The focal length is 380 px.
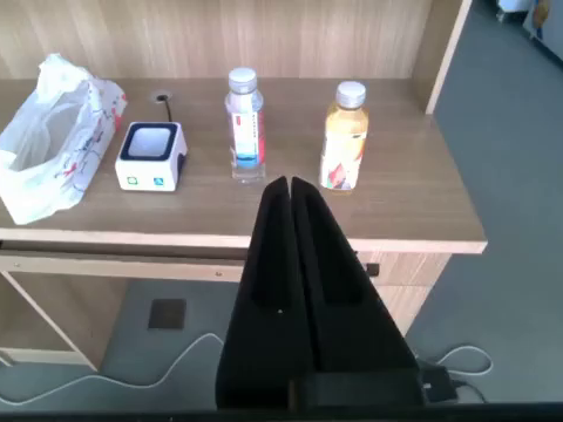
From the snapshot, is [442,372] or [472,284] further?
[472,284]

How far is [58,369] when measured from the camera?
42.51 inches

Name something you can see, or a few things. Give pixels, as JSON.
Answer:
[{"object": "water bottle", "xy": [244, 124]}]

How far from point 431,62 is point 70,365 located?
1231 millimetres

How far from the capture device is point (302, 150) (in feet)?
2.36

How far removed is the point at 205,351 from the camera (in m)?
1.14

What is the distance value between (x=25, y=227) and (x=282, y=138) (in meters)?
0.47

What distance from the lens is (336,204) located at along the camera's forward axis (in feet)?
2.05

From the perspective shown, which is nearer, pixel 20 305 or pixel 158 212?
pixel 158 212

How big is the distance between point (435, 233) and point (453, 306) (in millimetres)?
943

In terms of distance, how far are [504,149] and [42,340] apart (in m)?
2.09

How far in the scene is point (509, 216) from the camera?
5.480 feet

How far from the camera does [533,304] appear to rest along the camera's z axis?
1416mm

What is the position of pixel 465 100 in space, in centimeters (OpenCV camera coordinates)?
(101.3, -61.8, 218.0)

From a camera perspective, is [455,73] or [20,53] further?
[455,73]

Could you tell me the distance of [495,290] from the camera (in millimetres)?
1448

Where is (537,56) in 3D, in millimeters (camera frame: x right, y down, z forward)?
(1604, -971, 2491)

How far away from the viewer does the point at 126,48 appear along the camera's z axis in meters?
0.83
